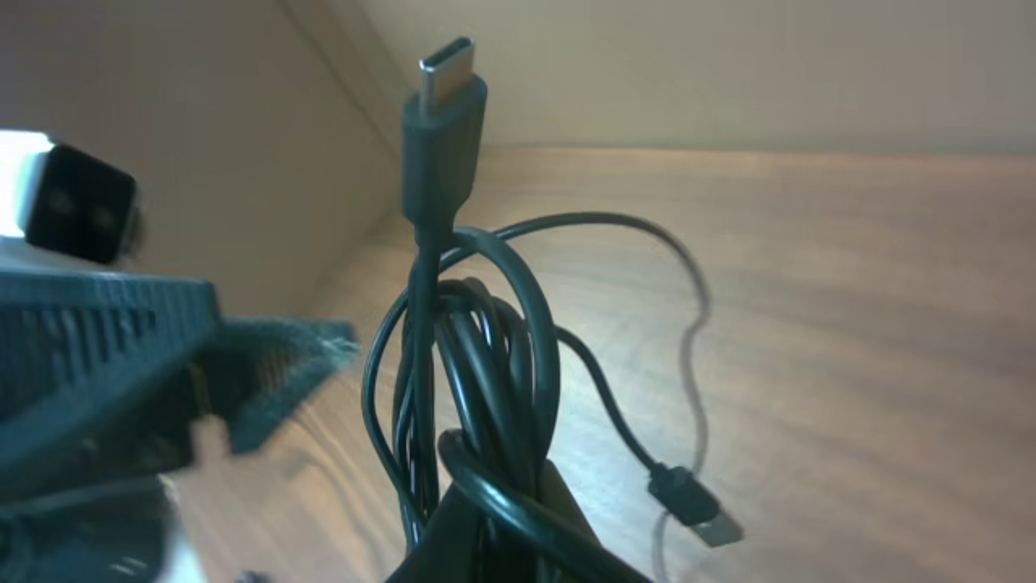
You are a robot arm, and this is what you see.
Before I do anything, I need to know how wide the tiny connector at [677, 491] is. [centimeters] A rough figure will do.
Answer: 3 centimeters
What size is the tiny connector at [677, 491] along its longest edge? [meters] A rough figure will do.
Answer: 0.08 meters
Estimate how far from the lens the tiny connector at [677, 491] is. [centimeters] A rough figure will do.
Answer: 43 centimeters
